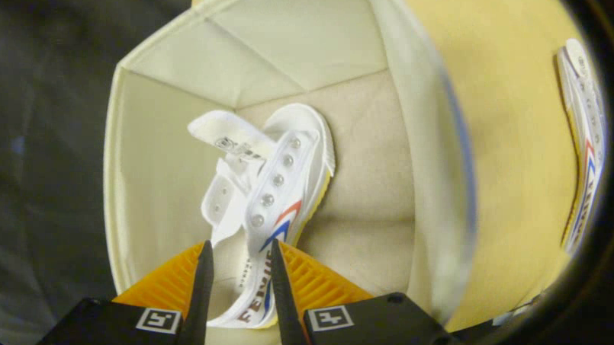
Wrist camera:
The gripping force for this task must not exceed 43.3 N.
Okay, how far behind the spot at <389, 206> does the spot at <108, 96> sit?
About 3.8in.
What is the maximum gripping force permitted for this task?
43.3 N
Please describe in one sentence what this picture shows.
A gripper with orange ribbed fingers is positioned over a cream fabric box holding a white shoe with red and blue stripes, while another shoe is partly visible on the yellow surface to the right.
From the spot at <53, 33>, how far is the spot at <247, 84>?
About 16.3in.
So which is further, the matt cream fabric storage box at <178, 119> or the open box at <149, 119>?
The matt cream fabric storage box.
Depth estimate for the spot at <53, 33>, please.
About 7.4in.
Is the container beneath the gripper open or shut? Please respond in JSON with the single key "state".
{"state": "open"}
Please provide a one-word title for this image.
Footwear
